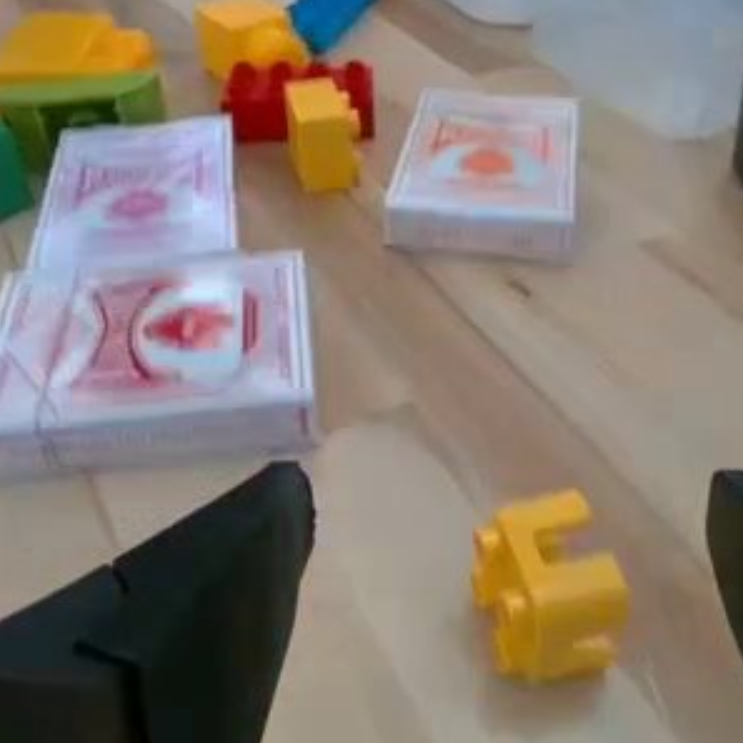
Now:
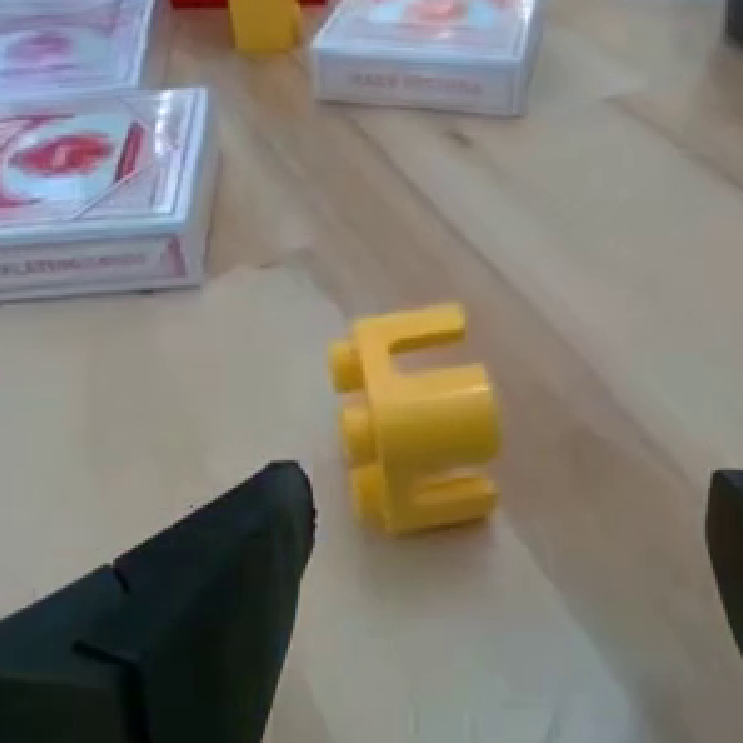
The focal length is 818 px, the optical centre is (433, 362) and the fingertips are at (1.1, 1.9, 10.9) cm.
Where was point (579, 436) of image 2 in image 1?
[669, 591]
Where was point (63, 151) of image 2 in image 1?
[190, 322]
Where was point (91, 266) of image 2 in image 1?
[227, 433]
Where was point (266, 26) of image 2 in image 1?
[330, 172]
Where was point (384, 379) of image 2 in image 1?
[535, 567]
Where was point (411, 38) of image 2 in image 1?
[470, 195]
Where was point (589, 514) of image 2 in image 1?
[684, 659]
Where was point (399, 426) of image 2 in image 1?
[552, 608]
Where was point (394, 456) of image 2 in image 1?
[546, 631]
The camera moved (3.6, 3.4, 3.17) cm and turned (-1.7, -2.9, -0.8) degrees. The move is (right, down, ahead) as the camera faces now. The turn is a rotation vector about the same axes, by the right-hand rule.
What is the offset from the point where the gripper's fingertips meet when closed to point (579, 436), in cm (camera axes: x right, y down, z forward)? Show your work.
Match in image 1: (669, 591)
Lens distortion: small
With the camera's turn undone = (669, 591) rotated by (1.7, 2.9, 0.8) degrees = (709, 572)
Parallax in y = 572 - 436 = 136 px
Pixels from centre = 572 - 362 = 210 px
Depth = (focal length × move down - pixels from centre × move ahead) / parallax = (818 × 3.4 - 210 × 3.17) / 136 = (2781.2 - 665.7) / 136 = 2115.5 / 136 = 15.6 cm
Right of the camera = (x - centre x) × depth / focal length = (579 - 433) × 15.6 / 818 = 2.8 cm
Down from the camera = (y - centre y) × depth / focal length = (436 - 362) × 15.6 / 818 = 1.4 cm
From the fingertips = (right, down, depth) - fingertips = (2.8, 1.4, 15.6) - (1.1, 1.9, 10.9) = (1.7, -0.5, 4.7) cm
Between the fingers? no
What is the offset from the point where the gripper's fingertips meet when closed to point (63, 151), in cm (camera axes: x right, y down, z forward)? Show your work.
Match in image 1: (190, 322)
Lens distortion: small
With the camera's turn undone = (190, 322) rotated by (1.7, 2.9, 0.8) degrees = (235, 295)
Parallax in x = 235 - 63 = 172 px
Pixels from centre = 235 - 433 = -198 px
Depth = (focal length × move right - pixels from centre × move ahead) / parallax = (818 × 3.6 - (-198) × 3.17) / 172 = (2944.8 - (-627.66)) / 172 = 3572.46 / 172 = 20.8 cm
Right of the camera = (x - centre x) × depth / focal length = (63 - 433) × 20.8 / 818 = -9.4 cm
Down from the camera = (y - centre y) × depth / focal length = (151 - 362) × 20.8 / 818 = -5.4 cm
From the fingertips = (right, down, depth) - fingertips = (-9.4, -5.4, 20.8) - (1.1, 1.9, 10.9) = (-10.5, -7.3, 9.9) cm
Between the fingers? no
